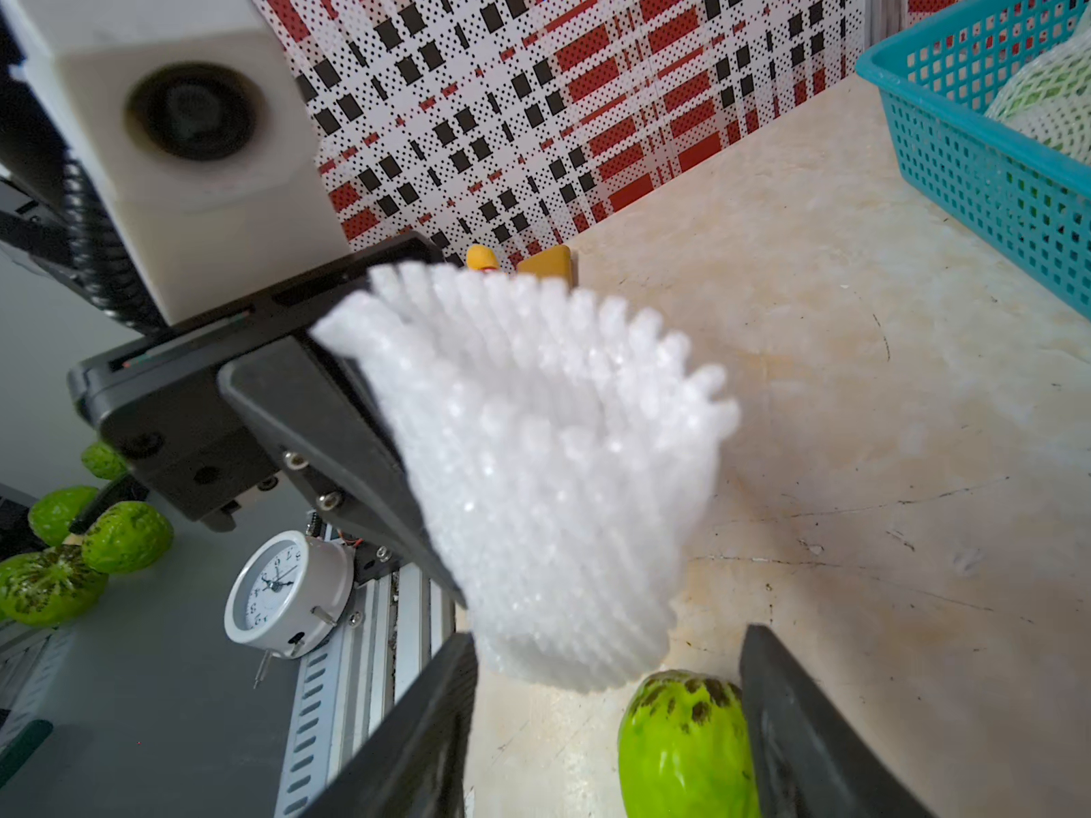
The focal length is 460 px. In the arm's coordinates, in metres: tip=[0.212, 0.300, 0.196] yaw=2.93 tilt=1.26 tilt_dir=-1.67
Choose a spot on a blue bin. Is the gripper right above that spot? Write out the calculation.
Blue bin: pixel (1074, 231)
Going straight down, the gripper lands at: (708, 765)
Error right in the image ≈ 0.251 m
Error up in the image ≈ 0.225 m
Image right, in the arm's axes = (cos(yaw), sin(yaw)) = (cos(2.93), sin(2.93)) = (-0.978, 0.210)
Image up, in the arm's axes = (-sin(yaw), cos(yaw)) = (-0.210, -0.978)
Move = error right × image right + error up × image up = 0.251 × (-0.978, 0.210) + 0.225 × (-0.210, -0.978) = (-0.293, -0.167) m
New position = tip + move = (0.212, 0.300) + (-0.293, -0.167) = (-0.081, 0.133) m
Distance to move = √((-0.293)² + (-0.167)²) = 0.337 m
Lined up (within 0.02 m)? 0.337 ≥ 0.02, so no
